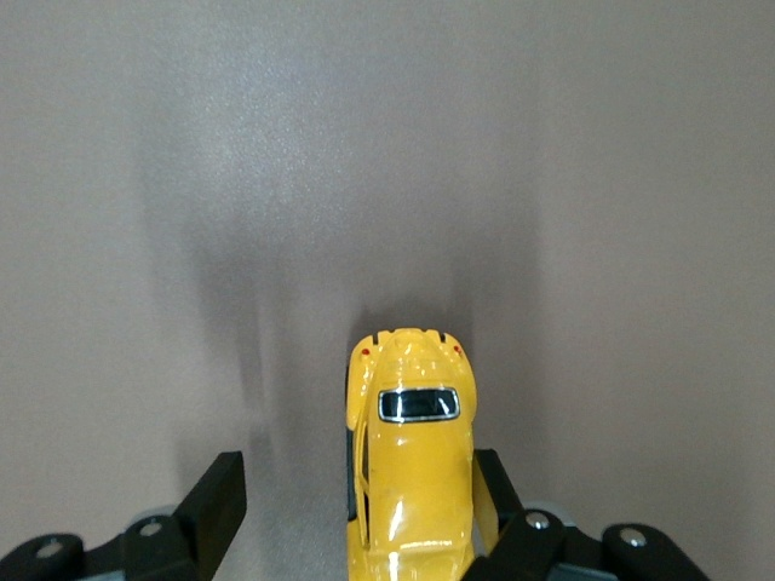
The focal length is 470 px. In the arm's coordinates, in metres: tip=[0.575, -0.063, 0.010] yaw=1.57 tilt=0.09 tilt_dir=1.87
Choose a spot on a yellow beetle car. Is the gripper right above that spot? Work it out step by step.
Yellow beetle car: at (409, 396)
Spot straight below the gripper: (359, 462)
Error right in the picture: about 0.017 m
Error up in the picture: about 0.025 m
Picture right, in the arm's axes = (cos(yaw), sin(yaw)) = (cos(1.57), sin(1.57)) = (0.001, 1.000)
Picture up, in the arm's axes = (-sin(yaw), cos(yaw)) = (-1.000, 0.001)
Move = error right * picture right + error up * picture up = 0.017 * (0.001, 1.000) + 0.025 * (-1.000, 0.001) = (-0.025, 0.017) m
Goal = tip + move = (0.575, -0.063) + (-0.025, 0.017) = (0.550, -0.046) m
Length of the move = sqrt((-0.025)^2 + 0.017^2) = 0.030 m
Lined up (within 0.02 m)? 0.030 >= 0.02, so no
